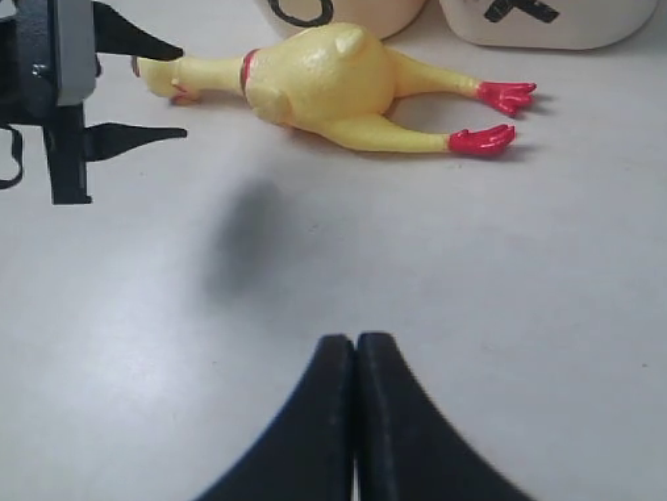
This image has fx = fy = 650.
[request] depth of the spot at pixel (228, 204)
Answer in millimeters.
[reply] ~513 millimeters.
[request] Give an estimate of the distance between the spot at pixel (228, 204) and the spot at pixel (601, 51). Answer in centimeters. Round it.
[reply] ~30 centimeters.
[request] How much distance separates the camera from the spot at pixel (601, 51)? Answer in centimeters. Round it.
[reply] ~45 centimeters.
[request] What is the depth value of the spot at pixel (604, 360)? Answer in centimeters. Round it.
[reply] ~34 centimeters.
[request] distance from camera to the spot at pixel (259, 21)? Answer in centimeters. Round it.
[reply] ~64 centimeters.
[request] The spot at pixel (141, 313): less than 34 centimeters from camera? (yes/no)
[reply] No.
